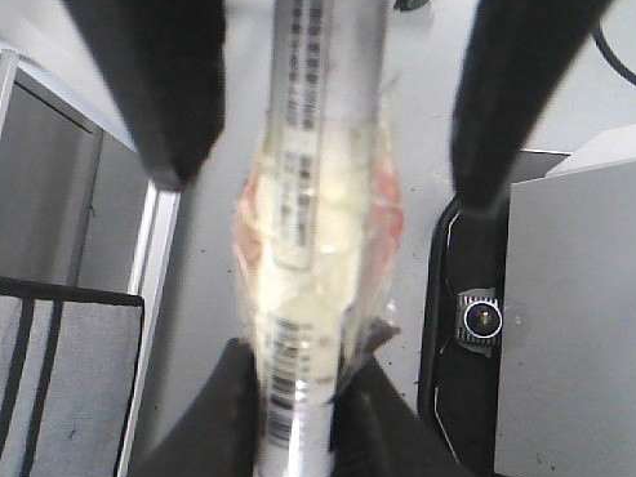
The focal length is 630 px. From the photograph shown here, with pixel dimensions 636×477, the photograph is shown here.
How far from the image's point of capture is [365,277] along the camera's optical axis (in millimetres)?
92

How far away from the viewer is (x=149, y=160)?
0.082 meters

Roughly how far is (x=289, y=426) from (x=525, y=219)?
758 millimetres

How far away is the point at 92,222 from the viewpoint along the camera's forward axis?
107.2 centimetres

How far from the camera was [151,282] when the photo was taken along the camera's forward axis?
637 millimetres

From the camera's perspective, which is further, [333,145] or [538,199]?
[538,199]

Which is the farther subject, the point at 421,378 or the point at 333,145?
the point at 421,378

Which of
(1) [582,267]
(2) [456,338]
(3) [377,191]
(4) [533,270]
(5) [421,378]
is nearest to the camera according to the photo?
(3) [377,191]

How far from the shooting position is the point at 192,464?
0.250ft

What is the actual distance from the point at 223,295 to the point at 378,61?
0.986 metres

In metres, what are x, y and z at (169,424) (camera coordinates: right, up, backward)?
(-0.235, -0.294, -1.018)

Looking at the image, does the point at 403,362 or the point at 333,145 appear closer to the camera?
the point at 333,145

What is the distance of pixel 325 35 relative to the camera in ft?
0.241

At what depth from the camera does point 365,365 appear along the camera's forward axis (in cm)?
10.6

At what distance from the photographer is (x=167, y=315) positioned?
1.046 m

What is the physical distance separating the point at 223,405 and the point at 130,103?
43mm

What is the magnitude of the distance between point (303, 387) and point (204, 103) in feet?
0.142

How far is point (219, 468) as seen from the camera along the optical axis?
0.076 meters

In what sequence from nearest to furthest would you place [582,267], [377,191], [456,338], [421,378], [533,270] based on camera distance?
[377,191] → [582,267] → [533,270] → [456,338] → [421,378]

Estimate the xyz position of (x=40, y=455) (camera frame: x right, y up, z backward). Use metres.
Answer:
(-0.195, -0.152, -0.454)

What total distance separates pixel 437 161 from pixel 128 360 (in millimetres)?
635

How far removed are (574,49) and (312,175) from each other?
0.033 m

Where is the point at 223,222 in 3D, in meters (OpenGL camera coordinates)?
(-0.158, 0.027, -1.062)
